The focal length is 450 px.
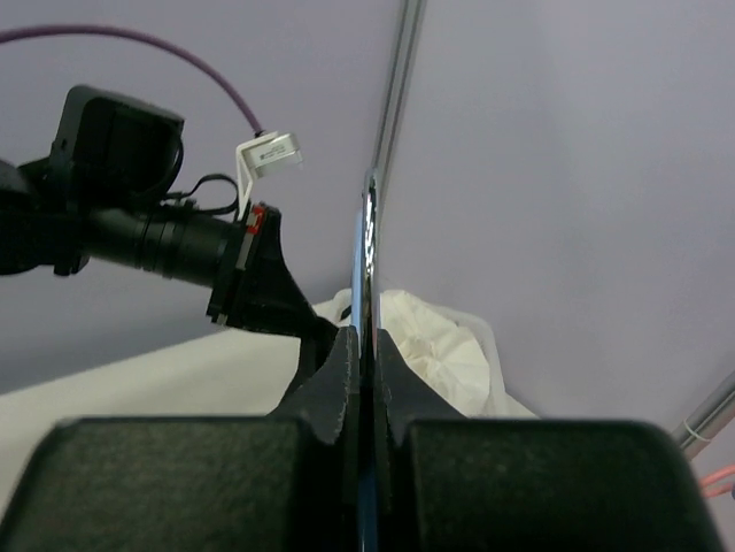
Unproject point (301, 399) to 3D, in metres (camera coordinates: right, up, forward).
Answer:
(-0.014, -0.023, 0.088)

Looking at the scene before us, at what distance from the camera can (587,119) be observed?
0.583 metres

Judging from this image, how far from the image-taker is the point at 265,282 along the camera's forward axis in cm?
35.5

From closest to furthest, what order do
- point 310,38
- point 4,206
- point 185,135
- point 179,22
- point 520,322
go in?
point 4,206, point 179,22, point 185,135, point 310,38, point 520,322

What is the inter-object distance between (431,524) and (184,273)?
34.2 cm

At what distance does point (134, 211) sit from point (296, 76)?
0.452 meters

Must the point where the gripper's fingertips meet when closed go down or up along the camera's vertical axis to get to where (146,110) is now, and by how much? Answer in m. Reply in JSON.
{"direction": "up", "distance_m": 0.130}

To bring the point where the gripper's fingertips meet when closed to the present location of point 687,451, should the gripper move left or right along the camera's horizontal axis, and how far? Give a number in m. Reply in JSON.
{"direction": "right", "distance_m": 0.272}

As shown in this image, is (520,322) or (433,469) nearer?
(433,469)

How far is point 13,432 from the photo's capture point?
1.775ft

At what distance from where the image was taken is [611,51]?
0.546 m

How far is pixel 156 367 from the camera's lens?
2.219 ft

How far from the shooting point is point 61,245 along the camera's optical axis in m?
0.287

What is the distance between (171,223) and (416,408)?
0.968 ft

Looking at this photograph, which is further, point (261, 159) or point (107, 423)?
point (261, 159)

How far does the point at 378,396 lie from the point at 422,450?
0.189 feet

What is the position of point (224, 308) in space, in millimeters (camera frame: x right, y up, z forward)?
(-111, -21, 339)

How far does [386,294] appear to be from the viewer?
686mm

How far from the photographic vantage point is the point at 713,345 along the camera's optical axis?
20.85 inches

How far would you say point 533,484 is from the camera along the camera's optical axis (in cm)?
3.1

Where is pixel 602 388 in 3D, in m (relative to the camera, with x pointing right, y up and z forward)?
(0.332, -0.155, 0.644)

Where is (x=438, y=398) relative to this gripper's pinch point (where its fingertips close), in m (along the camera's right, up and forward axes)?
(0.015, -0.004, -0.060)

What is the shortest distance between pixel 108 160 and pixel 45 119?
318 millimetres

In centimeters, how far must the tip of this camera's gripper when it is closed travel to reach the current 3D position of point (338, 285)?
83.2

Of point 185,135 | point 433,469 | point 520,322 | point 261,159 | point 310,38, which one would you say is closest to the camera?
point 433,469

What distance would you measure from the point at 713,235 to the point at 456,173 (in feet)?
1.230

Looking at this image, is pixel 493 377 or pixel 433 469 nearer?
pixel 433 469
